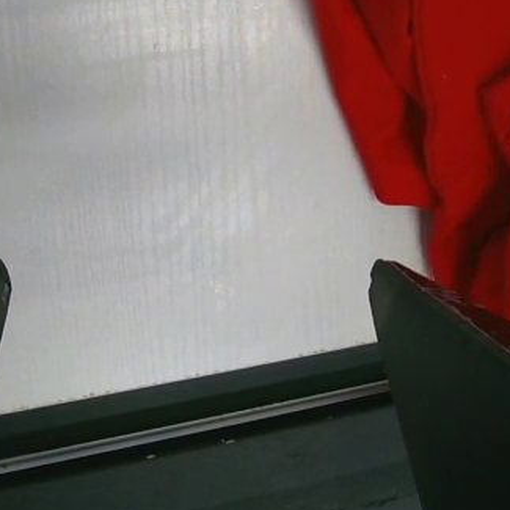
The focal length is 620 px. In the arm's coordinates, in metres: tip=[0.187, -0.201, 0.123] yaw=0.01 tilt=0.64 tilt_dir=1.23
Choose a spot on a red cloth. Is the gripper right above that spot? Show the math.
Red cloth: at (501, 5)
Where the gripper would land: (121, 168)
Gap right in the picture: about 0.140 m
Gap up in the picture: about 0.065 m
Picture right, in the arm's axes = (cos(yaw), sin(yaw)) = (cos(0.01), sin(0.01)) = (1.000, 0.010)
Picture up, in the arm's axes = (-sin(yaw), cos(yaw)) = (-0.010, 1.000)
Move = gap right * picture right + gap up * picture up = 0.140 * (1.000, 0.010) + 0.065 * (-0.010, 1.000) = (0.139, 0.066) m
Goal = tip + move = (0.187, -0.201) + (0.139, 0.066) = (0.326, -0.135) m
Distance to move = sqrt(0.139^2 + 0.066^2) = 0.154 m
Lined up (within 0.02 m)? 0.154 >= 0.02, so no
